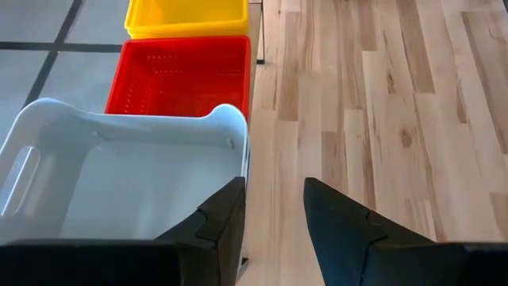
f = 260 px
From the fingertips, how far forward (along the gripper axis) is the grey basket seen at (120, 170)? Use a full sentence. Ignoring sideways offset, the grey basket seen at (120, 170) is ahead of the fingertips along the gripper's pointing direction by 0.179 metres.
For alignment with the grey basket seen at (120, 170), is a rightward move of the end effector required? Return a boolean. False
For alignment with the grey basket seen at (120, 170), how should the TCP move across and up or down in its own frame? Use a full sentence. To center the grey basket seen at (120, 170) on the tool axis, the gripper moves 0.173 metres left and 0.077 metres down.
